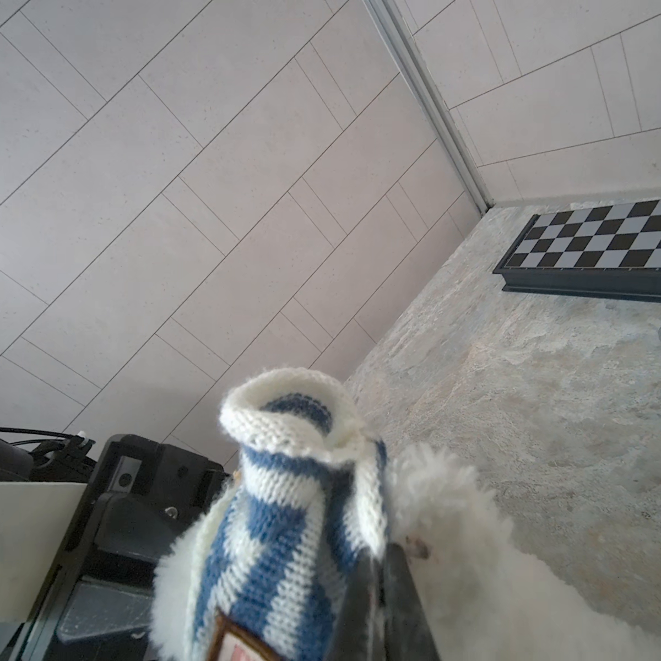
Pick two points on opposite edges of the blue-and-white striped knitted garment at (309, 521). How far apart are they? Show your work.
True span ≈ 4.4 cm
Edge pixels: (226, 511), (386, 532)
Span in the image = √((386 - 226)² + (532 - 511)²) = 161 px
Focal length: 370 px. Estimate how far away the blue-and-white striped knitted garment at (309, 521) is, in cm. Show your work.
Distance = focal length · true span / span in the image = 370 · 4.4 / 161 = 10.1 cm
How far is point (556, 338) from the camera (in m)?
0.477
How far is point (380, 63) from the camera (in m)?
0.692
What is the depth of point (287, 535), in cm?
9.2
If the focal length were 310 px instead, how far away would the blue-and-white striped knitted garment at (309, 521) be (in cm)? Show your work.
Distance = focal length · true span / span in the image = 310 · 4.4 / 161 = 8.5 cm
